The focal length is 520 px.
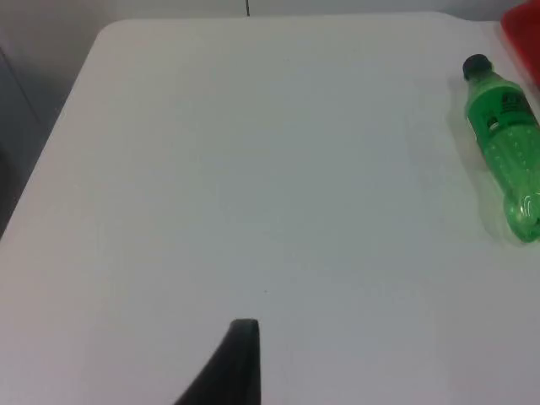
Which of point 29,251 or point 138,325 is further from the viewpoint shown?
point 29,251

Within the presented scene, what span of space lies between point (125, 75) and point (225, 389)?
2.148ft

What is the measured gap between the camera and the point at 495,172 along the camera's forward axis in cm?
49.6

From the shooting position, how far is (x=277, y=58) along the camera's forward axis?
68.4 centimetres

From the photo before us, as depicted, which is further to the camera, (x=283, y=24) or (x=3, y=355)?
(x=283, y=24)

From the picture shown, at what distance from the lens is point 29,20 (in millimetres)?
755

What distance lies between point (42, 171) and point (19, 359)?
22.2 cm

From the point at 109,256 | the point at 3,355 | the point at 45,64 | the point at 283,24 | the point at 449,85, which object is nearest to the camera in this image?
the point at 3,355

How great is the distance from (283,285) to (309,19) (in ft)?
1.450

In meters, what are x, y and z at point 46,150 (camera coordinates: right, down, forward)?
(-0.256, -0.069, 0.590)

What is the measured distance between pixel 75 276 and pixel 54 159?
16.8 centimetres

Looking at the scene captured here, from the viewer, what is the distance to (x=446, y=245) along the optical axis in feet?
1.560

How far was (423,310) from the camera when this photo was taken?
0.435 m

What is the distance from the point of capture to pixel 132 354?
1.387 feet

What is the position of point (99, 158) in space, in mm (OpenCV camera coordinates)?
(-193, -60, 578)

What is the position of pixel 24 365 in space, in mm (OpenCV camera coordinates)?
(-200, 124, 421)

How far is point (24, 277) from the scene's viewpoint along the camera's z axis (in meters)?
0.478

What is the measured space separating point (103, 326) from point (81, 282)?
54 mm

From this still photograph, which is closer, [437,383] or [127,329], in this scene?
[437,383]

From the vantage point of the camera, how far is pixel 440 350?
0.412 meters

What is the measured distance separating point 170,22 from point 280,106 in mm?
256

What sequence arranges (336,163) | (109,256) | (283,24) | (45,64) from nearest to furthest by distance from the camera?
(109,256)
(336,163)
(283,24)
(45,64)

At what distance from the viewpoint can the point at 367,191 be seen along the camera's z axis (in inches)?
20.62
